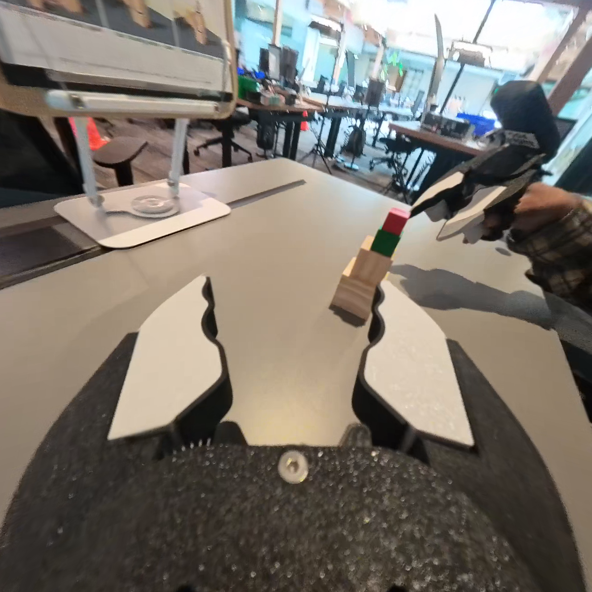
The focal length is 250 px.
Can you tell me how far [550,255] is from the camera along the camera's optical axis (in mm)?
345

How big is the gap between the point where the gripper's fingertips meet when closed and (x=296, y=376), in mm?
135

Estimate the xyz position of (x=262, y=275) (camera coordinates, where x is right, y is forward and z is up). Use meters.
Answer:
(-0.048, 0.352, 0.030)

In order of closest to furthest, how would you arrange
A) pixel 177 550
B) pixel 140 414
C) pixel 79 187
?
pixel 177 550 → pixel 140 414 → pixel 79 187

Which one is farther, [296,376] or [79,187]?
[79,187]

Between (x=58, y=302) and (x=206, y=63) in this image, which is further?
(x=206, y=63)

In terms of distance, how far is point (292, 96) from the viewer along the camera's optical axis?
2.33 meters

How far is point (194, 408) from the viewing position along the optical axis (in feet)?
0.21

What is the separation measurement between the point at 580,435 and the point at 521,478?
33.8cm

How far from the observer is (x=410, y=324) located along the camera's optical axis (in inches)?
3.67

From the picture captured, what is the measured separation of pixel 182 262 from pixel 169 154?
3187 mm

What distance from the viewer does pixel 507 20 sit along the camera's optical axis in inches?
150.54

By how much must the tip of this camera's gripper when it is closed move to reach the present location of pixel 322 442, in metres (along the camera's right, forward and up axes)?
(0.022, 0.061, -0.130)

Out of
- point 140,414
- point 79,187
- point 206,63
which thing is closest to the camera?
point 140,414

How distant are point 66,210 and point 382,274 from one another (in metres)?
0.46

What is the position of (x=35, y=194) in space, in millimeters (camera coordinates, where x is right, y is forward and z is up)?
(-668, 637, 261)

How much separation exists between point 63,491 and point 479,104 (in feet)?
20.46

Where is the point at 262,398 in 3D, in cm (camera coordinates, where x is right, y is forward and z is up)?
(-3.0, 22.2, -9.1)

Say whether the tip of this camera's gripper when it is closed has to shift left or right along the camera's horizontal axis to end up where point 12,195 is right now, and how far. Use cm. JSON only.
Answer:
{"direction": "left", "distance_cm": 72.3}

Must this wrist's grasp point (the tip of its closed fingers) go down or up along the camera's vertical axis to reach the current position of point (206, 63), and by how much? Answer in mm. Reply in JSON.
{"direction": "up", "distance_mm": 320}

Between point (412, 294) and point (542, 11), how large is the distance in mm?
6302

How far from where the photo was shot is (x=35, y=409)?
18.3 cm

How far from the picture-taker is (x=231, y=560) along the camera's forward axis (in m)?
0.04

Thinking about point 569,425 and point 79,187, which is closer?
point 569,425

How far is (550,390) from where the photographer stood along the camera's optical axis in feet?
0.97

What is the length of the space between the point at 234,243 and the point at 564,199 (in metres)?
0.44

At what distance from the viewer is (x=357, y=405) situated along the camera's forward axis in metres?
0.08
